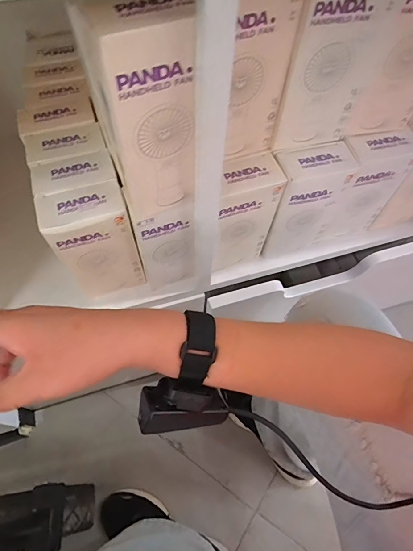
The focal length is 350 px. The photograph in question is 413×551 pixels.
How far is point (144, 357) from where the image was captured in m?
0.261

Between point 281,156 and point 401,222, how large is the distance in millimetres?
308

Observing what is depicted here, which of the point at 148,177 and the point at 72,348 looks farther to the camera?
the point at 148,177

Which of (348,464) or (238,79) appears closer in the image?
(238,79)

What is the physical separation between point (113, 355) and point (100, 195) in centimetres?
19.6

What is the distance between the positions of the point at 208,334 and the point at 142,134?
0.169 meters

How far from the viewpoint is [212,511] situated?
75.2 cm

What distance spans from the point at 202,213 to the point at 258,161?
0.102 metres

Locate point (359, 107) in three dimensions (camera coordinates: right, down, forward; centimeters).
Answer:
(17.8, -19.5, 40.7)

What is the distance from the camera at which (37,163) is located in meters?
0.401

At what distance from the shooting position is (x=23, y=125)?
0.425 metres

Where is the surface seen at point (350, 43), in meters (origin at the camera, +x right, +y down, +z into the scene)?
(0.137, -0.220, 0.333)

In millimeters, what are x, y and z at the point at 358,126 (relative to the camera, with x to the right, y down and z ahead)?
(186, -182, 428)

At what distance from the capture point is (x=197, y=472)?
777mm

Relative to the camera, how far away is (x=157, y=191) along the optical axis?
34.2 cm

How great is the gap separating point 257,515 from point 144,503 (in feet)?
0.814

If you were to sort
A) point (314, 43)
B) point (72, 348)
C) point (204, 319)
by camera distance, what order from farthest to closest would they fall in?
point (314, 43) > point (204, 319) > point (72, 348)

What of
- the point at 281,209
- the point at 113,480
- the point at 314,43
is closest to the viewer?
the point at 314,43

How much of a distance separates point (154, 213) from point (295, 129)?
0.192 m

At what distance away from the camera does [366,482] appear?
1.209 feet

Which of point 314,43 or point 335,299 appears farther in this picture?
point 335,299

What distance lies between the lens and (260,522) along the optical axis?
2.476 ft

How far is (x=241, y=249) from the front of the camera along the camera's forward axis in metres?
0.516
